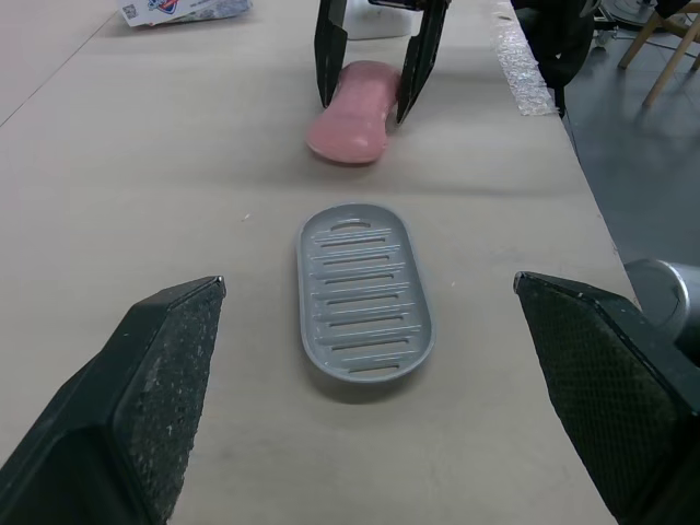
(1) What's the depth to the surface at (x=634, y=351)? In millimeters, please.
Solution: 64
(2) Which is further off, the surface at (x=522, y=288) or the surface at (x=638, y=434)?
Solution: surface at (x=522, y=288)
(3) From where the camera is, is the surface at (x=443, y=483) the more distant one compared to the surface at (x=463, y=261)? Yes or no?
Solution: No
